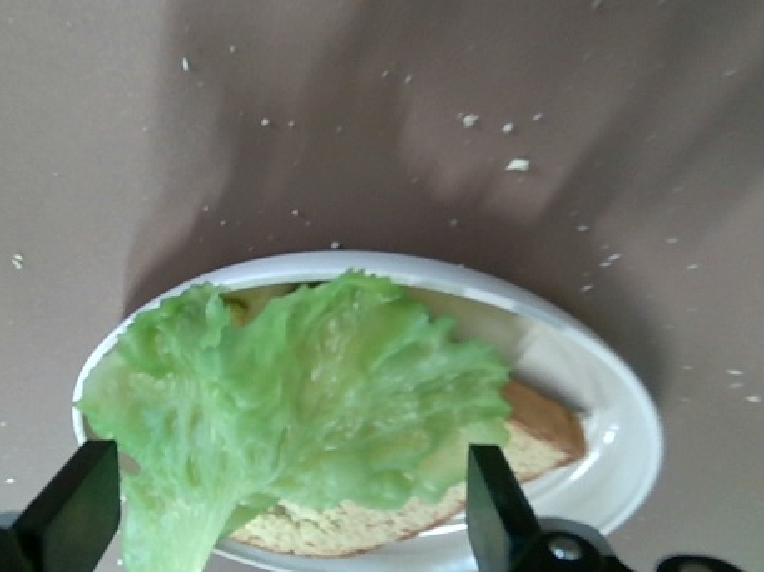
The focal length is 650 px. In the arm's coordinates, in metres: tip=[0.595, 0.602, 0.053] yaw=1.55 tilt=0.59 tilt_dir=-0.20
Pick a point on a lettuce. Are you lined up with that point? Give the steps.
Lettuce: at (325, 401)
Where the gripper would land: (303, 440)
Gap right in the picture ≈ 0.005 m
Gap up in the picture ≈ 0.006 m
Picture right, in the arm's axes = (cos(yaw), sin(yaw)) = (cos(1.55), sin(1.55)) = (0.021, 1.000)
Picture up, in the arm's axes = (-sin(yaw), cos(yaw)) = (-1.000, 0.021)
Move = gap right × picture right + gap up × picture up = 0.005 × (0.021, 1.000) + 0.006 × (-1.000, 0.021) = (-0.006, 0.005) m
Goal = tip + move = (0.595, 0.602) + (-0.006, 0.005) = (0.589, 0.607) m
Length of the move = √((-0.006)² + 0.005²) = 0.008 m
Lined up (within 0.02 m)? 0.008 < 0.02, so yes
